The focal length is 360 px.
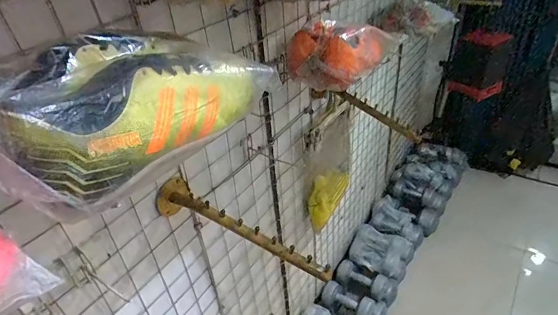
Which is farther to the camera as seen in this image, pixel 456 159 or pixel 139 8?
pixel 456 159

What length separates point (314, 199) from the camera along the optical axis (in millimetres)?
1074

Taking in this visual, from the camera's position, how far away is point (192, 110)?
0.342 meters

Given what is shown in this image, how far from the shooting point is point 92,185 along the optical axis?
0.917 ft

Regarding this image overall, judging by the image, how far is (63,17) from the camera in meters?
0.399

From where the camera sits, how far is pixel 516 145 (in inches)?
76.70

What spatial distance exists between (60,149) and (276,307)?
3.258 ft

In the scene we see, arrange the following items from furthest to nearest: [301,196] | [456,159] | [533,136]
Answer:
[456,159], [533,136], [301,196]

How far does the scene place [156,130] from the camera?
310 mm

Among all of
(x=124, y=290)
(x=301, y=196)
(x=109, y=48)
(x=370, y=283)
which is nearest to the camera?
(x=109, y=48)

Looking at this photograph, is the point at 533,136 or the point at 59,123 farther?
the point at 533,136

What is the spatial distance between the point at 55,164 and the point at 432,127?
2.085 m

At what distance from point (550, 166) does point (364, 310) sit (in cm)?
141.7

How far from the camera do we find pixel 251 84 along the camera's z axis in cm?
40.8

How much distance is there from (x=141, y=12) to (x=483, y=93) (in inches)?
62.45

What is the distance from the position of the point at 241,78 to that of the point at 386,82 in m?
1.173

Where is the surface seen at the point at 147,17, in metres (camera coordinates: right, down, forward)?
(-0.175, -0.187, 0.483)

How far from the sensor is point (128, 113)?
0.291 meters

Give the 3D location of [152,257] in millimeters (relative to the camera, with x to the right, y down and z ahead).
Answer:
(-218, 171, 623)

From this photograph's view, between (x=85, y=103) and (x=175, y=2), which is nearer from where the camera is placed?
(x=85, y=103)

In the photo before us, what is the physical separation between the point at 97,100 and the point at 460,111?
6.208 feet

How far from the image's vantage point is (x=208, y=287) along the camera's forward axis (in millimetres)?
796

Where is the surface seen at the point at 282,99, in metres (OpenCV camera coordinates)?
(0.009, -0.130, 0.819)
